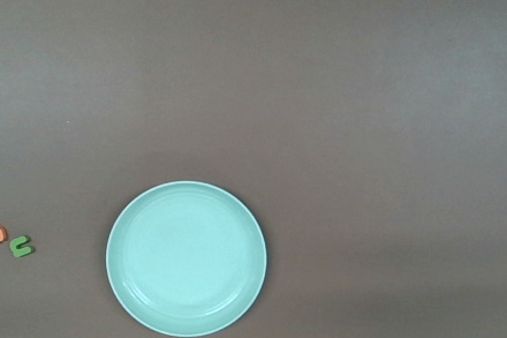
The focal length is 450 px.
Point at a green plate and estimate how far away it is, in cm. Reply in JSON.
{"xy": [188, 257], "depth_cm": 57.2}
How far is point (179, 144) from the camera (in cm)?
55.6
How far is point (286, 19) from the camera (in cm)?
53.6
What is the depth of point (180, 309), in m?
0.580
